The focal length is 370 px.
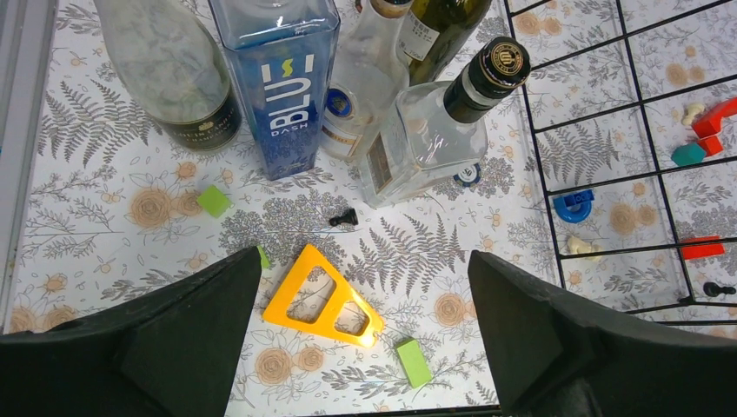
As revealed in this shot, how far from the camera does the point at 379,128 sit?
35.3 cm

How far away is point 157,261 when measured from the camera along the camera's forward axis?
0.403 metres

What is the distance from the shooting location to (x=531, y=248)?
1.610 ft

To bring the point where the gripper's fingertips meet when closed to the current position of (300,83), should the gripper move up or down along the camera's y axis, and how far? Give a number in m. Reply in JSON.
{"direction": "up", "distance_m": 0.098}

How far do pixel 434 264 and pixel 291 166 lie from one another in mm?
208

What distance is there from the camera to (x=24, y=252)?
0.382 metres

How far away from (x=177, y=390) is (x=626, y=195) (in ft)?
2.004

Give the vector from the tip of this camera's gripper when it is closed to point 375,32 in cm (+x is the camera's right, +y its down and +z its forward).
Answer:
(0.5, -14.5, 11.3)

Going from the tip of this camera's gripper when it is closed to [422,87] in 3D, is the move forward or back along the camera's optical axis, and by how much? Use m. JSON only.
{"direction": "forward", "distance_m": 0.124}

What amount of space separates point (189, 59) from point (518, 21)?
472 millimetres

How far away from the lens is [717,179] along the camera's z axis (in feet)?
1.862

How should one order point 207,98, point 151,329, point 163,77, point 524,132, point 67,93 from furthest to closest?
point 524,132
point 67,93
point 207,98
point 163,77
point 151,329

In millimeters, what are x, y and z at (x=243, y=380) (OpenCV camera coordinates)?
(-137, 182, 402)

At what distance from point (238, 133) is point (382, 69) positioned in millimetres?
202

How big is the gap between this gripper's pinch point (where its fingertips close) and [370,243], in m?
0.302

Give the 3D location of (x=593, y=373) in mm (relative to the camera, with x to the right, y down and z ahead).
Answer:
(42, 31, 70)

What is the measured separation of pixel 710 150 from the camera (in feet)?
1.777

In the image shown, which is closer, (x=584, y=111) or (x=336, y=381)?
(x=336, y=381)

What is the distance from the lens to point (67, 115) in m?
0.408

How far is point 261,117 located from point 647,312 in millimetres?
558

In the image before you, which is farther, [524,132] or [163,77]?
[524,132]

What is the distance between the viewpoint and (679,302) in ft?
1.699

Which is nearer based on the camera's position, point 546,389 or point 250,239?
point 546,389

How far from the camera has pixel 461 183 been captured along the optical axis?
0.483 meters

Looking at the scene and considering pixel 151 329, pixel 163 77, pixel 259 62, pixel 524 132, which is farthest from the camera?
pixel 524 132

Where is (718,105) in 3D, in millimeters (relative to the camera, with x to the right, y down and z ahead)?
(543, -167, 577)

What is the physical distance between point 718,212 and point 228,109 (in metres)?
0.699
